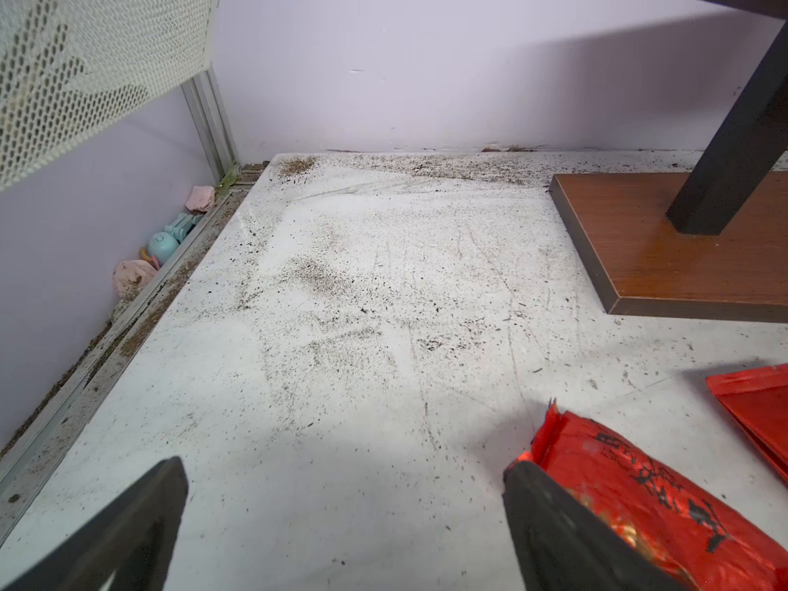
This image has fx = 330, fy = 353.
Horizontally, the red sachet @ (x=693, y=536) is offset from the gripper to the right.
